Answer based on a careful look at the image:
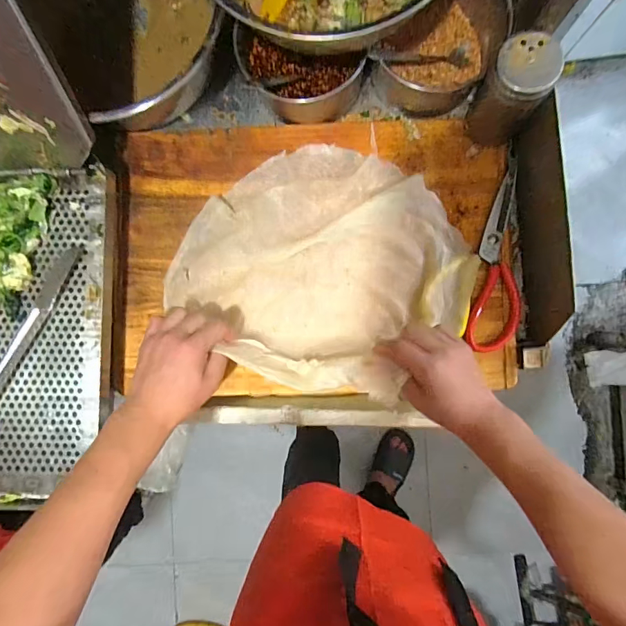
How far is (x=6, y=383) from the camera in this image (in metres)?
0.470

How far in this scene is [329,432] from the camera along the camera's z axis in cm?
115.7

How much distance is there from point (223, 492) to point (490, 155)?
1256 millimetres

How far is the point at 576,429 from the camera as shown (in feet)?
4.131

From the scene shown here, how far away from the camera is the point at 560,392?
1266 mm

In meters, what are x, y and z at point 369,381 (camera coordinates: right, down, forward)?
(0.063, 0.076, 0.466)

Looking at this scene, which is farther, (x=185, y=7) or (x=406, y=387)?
(x=185, y=7)

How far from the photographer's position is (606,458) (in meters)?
1.225

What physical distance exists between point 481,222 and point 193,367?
0.372 meters

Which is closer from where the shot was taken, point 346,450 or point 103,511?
point 103,511

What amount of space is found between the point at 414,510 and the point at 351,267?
40.74 inches

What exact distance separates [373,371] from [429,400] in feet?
0.228

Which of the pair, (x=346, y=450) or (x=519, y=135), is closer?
(x=519, y=135)

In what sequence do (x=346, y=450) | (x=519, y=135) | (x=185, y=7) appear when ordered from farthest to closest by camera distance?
(x=346, y=450)
(x=185, y=7)
(x=519, y=135)

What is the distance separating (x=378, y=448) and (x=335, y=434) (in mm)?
176

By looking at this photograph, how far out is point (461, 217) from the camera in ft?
1.668

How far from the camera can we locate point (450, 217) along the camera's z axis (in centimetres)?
51.2

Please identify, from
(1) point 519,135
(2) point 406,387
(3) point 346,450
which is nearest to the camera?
(2) point 406,387

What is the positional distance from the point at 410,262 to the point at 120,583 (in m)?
1.310

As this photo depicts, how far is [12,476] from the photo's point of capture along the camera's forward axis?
0.476m

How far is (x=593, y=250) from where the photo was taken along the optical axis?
1248mm

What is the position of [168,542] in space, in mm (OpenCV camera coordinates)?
(-443, 701, 1276)

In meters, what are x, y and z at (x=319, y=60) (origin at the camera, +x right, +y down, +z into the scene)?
(0.008, -0.304, 0.501)
